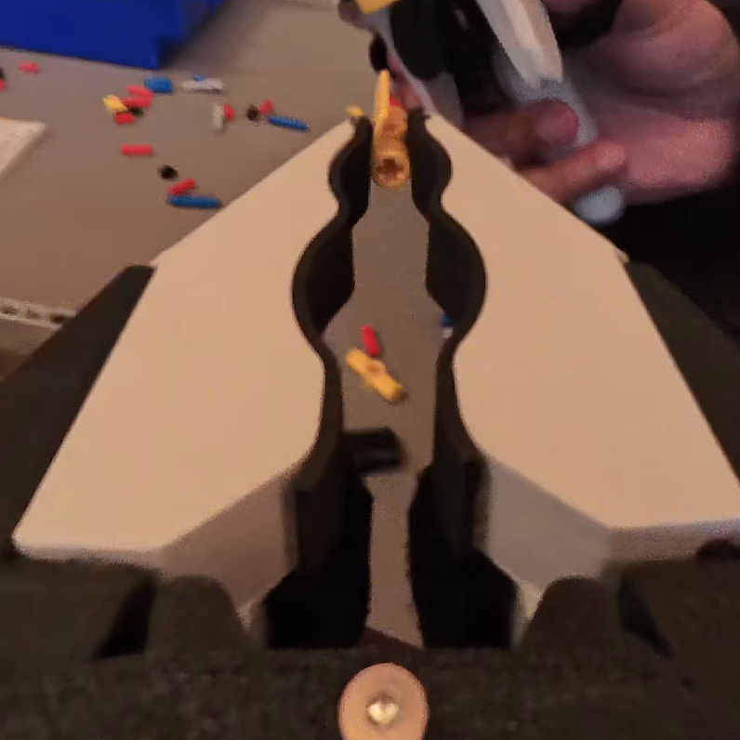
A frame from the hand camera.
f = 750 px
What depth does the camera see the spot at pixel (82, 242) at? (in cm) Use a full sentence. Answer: The spot at pixel (82, 242) sits 33.3 centimetres from the camera.
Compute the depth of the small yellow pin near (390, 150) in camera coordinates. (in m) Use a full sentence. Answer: The small yellow pin near (390, 150) is at a depth of 0.130 metres.
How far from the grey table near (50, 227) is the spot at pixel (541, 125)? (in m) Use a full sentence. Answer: distance from the spot at pixel (541, 125) to the grey table near (50, 227) is roughly 0.225 metres
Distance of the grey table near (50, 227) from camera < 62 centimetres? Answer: yes
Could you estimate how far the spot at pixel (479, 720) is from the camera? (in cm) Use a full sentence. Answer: Seen from the camera, the spot at pixel (479, 720) lies at a depth of 5.6 centimetres.
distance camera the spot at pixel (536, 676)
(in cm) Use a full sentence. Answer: Looking through the camera, the spot at pixel (536, 676) is about 5.8 centimetres away.
